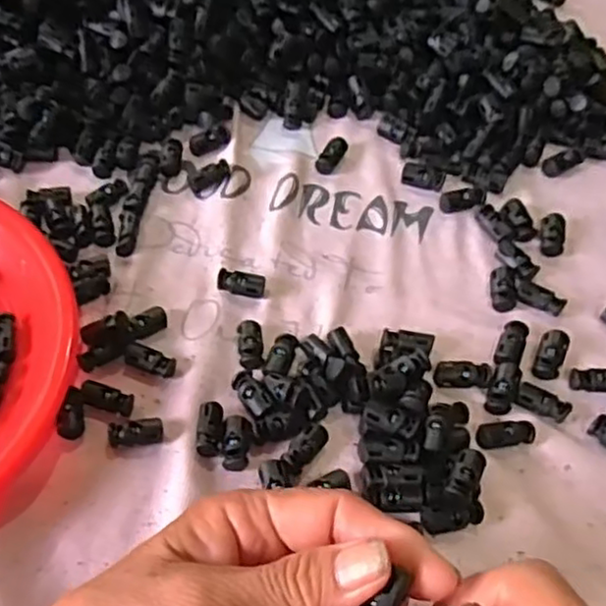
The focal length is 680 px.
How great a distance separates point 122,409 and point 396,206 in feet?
0.739

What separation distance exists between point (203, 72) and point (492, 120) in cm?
19.1

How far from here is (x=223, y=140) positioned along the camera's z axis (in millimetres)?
485

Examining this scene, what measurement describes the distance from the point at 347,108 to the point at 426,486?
0.954 ft

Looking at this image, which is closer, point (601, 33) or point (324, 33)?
point (324, 33)

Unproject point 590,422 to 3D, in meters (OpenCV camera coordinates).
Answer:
(0.145, 0.067, 0.366)

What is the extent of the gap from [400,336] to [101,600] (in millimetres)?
233

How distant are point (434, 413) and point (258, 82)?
274 mm

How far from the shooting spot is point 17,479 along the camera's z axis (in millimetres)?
300

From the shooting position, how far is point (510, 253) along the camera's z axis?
43.7 centimetres

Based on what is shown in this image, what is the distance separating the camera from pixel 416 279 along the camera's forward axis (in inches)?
16.62

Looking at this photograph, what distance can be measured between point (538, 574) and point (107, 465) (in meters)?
0.206

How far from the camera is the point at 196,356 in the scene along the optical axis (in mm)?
365

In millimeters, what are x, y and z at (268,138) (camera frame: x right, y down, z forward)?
(-28, -102, 494)

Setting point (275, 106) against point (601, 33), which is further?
point (601, 33)

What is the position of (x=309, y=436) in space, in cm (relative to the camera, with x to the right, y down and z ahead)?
(0.2, 6.9, 33.6)

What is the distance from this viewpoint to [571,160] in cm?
50.0

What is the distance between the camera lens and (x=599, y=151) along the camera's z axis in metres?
0.513

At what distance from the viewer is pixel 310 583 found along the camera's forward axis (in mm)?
192

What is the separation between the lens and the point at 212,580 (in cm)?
18.9
